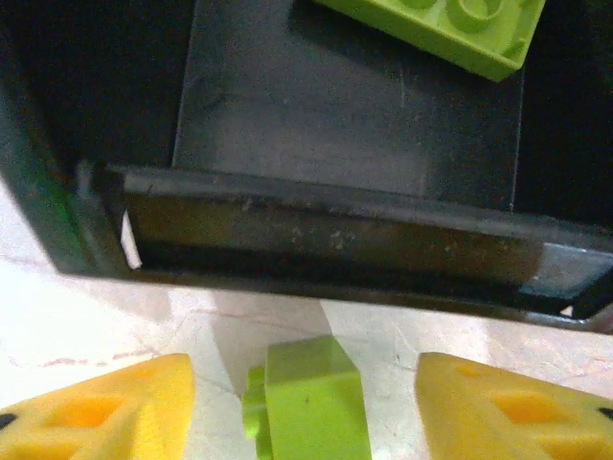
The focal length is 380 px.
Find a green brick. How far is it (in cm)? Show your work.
Position in the image: (311, 417)
Opposite edges: (243, 412), (362, 395)
Size in the image = sqrt((362 - 243)^2 + (412 - 395)^2) = 120 px
Real size ≈ 2.5 cm
Depth = focal length * real size / size in the image = 380 * 2.5 / 120 = 7.9 cm
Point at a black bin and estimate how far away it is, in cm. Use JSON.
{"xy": [326, 240], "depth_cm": 6.5}
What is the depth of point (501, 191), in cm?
10.9
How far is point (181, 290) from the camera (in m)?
0.10
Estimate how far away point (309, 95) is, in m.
0.11
